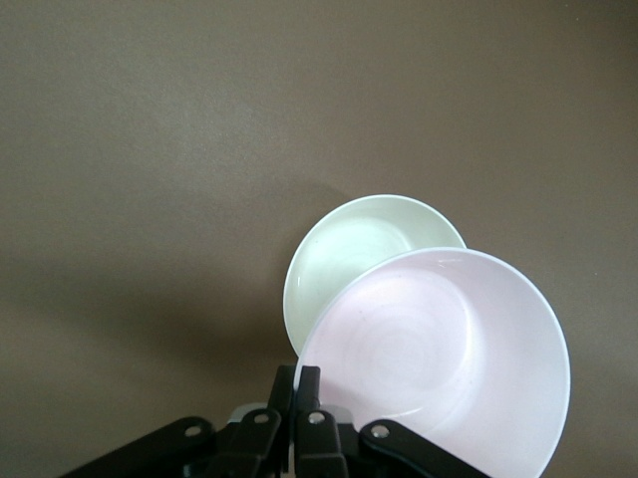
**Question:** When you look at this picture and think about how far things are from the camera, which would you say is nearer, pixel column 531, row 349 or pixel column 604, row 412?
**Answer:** pixel column 531, row 349

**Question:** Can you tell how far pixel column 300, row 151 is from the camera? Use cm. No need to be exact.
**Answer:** 25 cm

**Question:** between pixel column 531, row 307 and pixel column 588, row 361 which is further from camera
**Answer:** pixel column 588, row 361

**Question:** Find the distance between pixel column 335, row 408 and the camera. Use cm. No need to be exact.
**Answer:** 15 cm

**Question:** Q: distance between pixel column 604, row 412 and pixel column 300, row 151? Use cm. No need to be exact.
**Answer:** 34 cm

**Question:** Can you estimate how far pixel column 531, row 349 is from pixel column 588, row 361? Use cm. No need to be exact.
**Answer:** 22 cm

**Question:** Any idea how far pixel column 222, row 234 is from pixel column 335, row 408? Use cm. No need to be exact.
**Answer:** 13 cm

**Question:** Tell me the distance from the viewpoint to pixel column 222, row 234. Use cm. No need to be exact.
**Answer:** 24 cm

